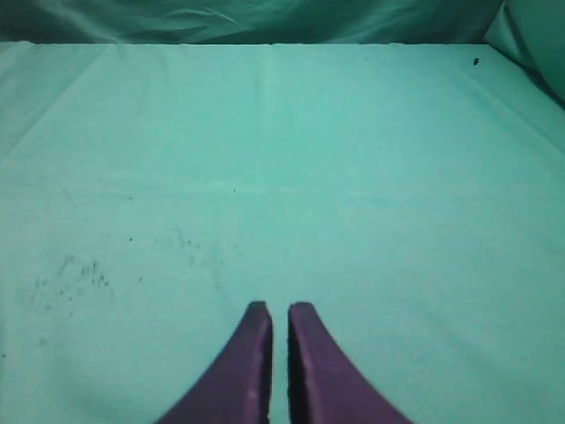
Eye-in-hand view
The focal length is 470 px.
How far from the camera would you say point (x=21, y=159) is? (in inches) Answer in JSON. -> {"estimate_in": 17.0}
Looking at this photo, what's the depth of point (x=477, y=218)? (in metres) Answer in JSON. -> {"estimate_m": 0.342}
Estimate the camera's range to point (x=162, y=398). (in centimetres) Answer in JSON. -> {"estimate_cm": 24.8}
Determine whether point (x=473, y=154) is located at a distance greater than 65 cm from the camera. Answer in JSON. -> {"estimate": false}
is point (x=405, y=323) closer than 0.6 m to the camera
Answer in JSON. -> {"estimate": true}
